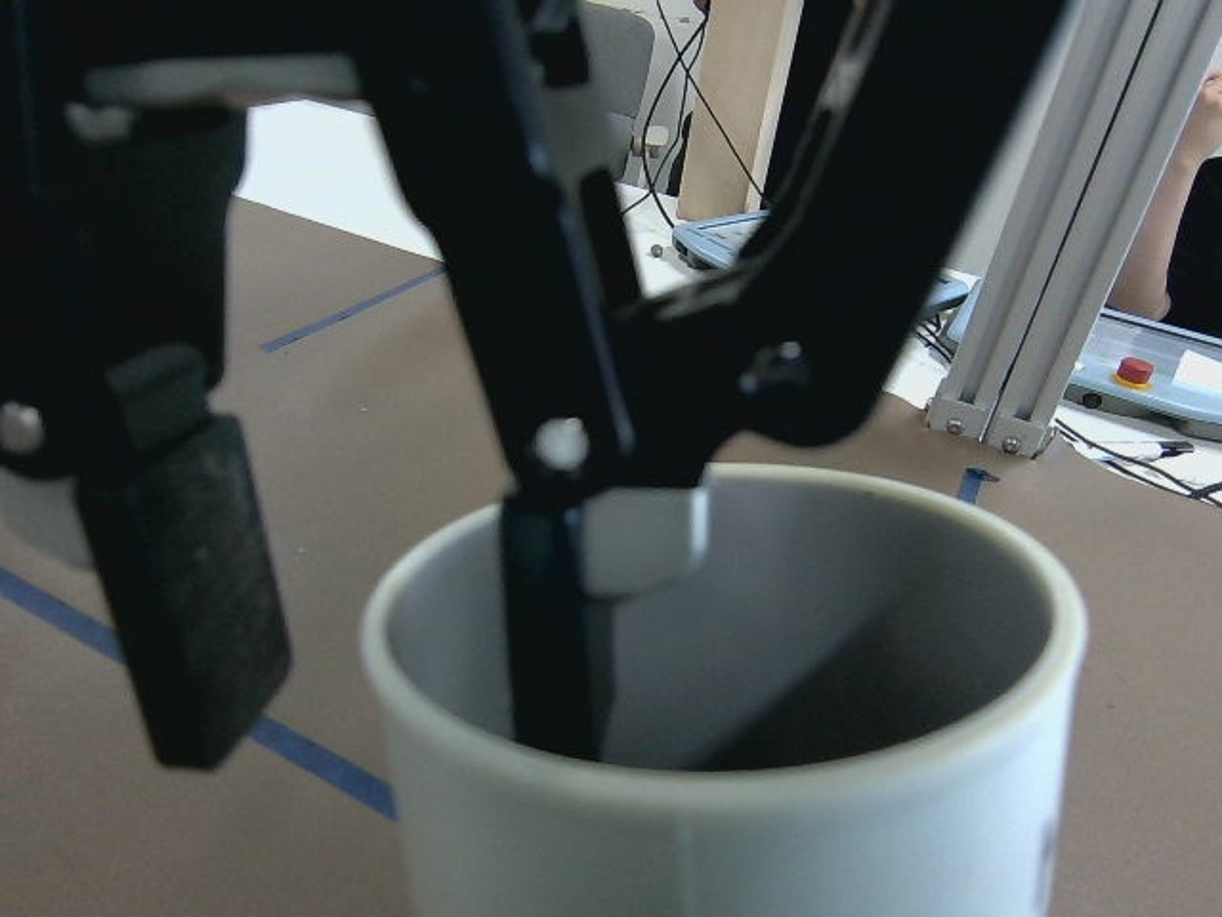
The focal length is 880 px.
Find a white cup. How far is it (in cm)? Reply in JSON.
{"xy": [867, 629], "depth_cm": 14.8}
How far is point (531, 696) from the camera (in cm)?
10.4
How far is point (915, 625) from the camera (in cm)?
14.2
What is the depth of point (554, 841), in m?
0.09
